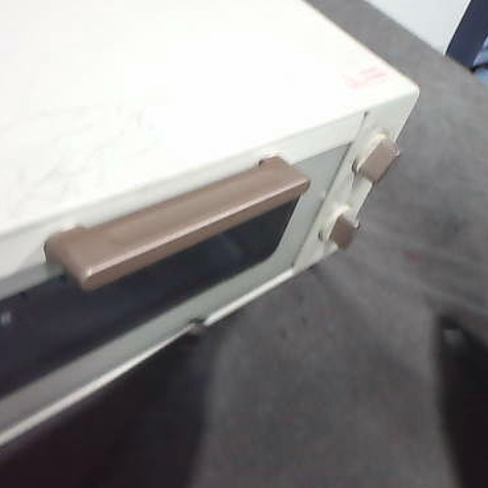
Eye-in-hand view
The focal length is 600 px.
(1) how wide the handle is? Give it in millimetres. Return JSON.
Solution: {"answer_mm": 24}
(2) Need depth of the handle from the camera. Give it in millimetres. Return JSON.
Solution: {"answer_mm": 247}
